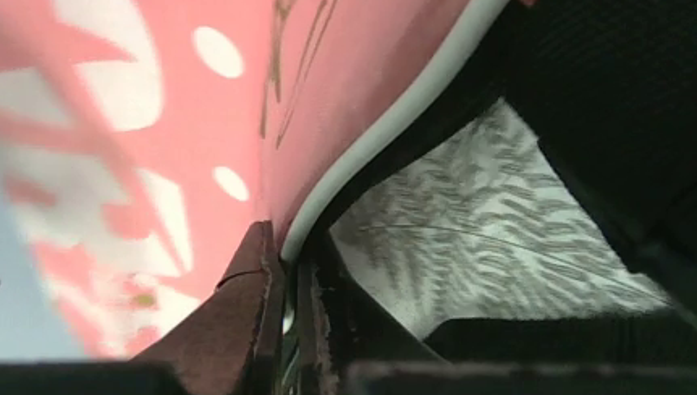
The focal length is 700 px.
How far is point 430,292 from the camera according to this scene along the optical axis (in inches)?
9.62

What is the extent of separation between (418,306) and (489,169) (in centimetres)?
7.5

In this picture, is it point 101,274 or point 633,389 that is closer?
point 633,389

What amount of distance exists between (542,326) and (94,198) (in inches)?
7.74

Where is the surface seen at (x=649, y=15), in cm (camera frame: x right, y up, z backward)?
(3.7, 2.3, -8.7)

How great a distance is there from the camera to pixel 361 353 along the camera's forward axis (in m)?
0.079

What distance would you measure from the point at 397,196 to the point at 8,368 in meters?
0.211

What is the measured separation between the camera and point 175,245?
30.3cm

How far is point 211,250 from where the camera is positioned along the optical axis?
11.45 inches

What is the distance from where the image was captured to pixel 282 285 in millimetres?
105

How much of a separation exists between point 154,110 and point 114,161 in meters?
0.043

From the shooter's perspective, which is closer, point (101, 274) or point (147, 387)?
point (147, 387)

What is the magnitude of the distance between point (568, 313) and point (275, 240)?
10.0 cm

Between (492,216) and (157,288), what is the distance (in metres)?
0.187

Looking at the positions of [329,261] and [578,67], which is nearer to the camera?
[578,67]

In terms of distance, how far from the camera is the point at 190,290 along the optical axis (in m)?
0.324

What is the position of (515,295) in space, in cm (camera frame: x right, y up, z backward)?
(4.7, -2.8, -20.7)

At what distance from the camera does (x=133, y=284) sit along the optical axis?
13.14 inches

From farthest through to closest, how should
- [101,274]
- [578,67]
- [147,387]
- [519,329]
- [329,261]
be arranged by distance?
[101,274] > [519,329] > [329,261] > [578,67] > [147,387]

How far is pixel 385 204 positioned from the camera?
0.249 meters

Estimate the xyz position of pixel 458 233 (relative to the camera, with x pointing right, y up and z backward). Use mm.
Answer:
(33, -11, -220)

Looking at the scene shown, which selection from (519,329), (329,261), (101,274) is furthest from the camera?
(101,274)

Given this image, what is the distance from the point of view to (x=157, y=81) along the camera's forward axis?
0.782ft
